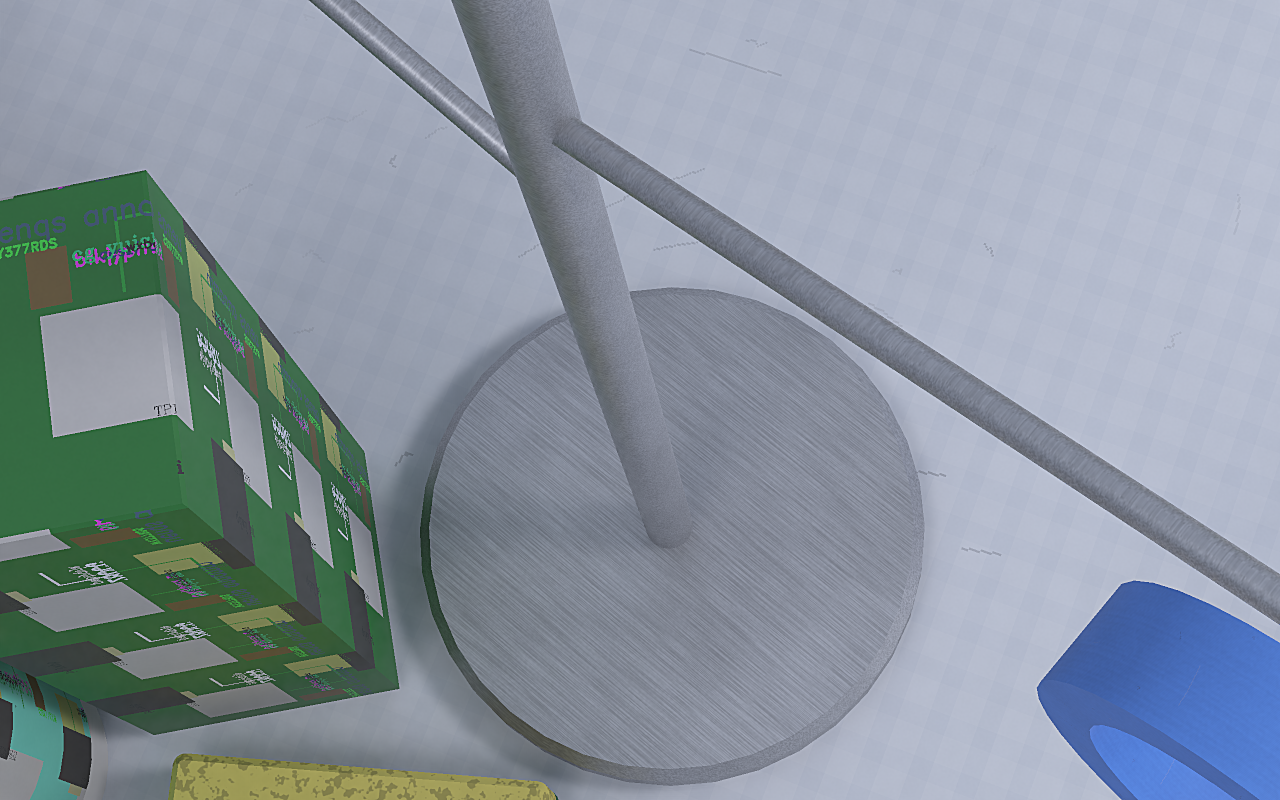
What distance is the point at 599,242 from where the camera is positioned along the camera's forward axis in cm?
40.5

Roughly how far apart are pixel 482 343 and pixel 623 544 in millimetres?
74

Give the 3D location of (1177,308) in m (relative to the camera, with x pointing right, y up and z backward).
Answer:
(0.146, 0.025, -0.653)

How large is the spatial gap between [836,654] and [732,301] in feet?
0.33

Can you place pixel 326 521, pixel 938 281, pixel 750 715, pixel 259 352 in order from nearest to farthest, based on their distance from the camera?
1. pixel 259 352
2. pixel 326 521
3. pixel 750 715
4. pixel 938 281

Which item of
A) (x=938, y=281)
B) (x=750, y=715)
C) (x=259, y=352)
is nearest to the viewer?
(x=259, y=352)

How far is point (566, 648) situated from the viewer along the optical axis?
0.63m

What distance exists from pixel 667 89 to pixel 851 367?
101mm

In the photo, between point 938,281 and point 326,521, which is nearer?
point 326,521

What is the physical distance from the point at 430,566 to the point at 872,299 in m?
0.14

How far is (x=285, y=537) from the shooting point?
522 mm

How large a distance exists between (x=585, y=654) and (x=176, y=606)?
14.8 cm

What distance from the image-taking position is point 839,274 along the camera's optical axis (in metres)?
0.66

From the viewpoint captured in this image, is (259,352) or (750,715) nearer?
(259,352)

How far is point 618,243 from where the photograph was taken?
672 millimetres

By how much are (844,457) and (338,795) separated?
0.16 metres

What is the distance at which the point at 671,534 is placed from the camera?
61.7 cm

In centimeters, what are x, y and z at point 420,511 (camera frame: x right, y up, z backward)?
(-6.0, -3.0, -65.5)

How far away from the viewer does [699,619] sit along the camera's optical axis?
2.057 ft

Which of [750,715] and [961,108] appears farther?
[961,108]

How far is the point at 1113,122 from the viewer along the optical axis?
2.195 feet

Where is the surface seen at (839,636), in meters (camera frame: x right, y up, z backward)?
(0.052, -0.061, -0.623)

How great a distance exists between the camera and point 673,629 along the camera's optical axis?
0.63 meters
